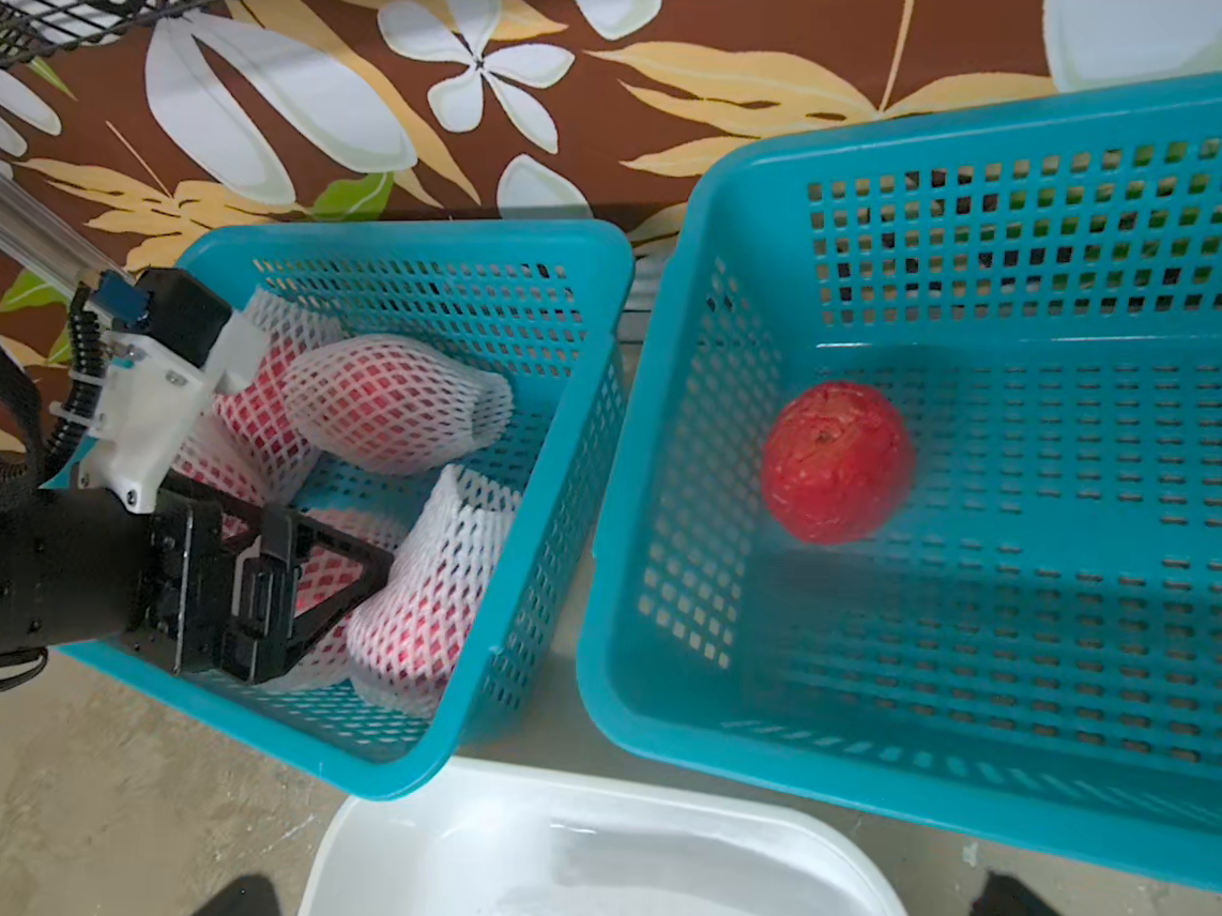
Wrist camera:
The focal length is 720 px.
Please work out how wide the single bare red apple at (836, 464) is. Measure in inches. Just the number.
2.6
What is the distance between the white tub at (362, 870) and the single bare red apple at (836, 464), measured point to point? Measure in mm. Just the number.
268
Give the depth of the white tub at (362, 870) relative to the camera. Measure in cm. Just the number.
32.5
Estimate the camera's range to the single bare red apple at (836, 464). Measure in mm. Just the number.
303
